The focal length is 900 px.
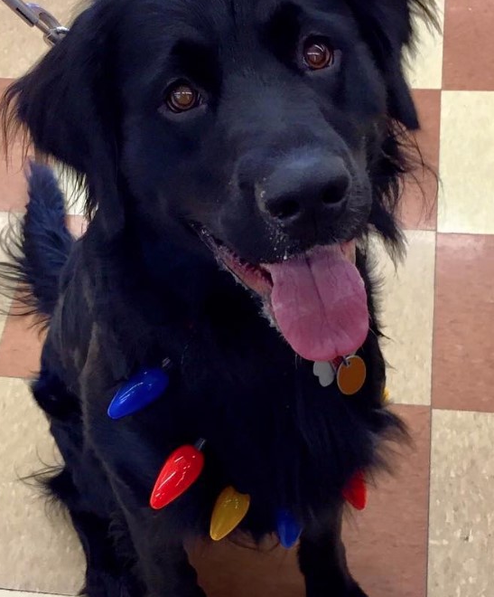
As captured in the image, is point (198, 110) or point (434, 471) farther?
point (434, 471)

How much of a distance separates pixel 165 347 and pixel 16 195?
105cm

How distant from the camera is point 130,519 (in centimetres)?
132

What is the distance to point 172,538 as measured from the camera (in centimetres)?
129

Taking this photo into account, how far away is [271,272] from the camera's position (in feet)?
3.45

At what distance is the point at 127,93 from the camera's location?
1.09 m

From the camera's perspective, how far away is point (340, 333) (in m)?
1.06

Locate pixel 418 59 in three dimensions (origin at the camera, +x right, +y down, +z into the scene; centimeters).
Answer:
(41, -57, 216)

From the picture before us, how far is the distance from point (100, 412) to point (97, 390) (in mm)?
30

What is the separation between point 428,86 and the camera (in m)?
2.13

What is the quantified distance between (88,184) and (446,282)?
0.96m

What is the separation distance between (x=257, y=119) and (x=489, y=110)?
123 cm

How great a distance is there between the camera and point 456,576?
1.54 m

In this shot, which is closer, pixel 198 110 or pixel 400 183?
pixel 198 110

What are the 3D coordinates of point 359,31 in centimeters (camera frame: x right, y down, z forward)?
(14, -34, 116)

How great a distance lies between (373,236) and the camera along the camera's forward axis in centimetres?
139

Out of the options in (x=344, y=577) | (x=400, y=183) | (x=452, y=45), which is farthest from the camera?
(x=452, y=45)

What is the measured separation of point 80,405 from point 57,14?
1317mm

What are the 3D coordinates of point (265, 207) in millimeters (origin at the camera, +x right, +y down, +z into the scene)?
(20, -94, 937)

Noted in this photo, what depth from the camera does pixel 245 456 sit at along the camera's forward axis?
47.4 inches

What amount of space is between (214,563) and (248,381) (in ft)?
1.86

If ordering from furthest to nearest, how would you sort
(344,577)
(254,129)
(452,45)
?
(452,45)
(344,577)
(254,129)

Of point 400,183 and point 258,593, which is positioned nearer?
point 400,183
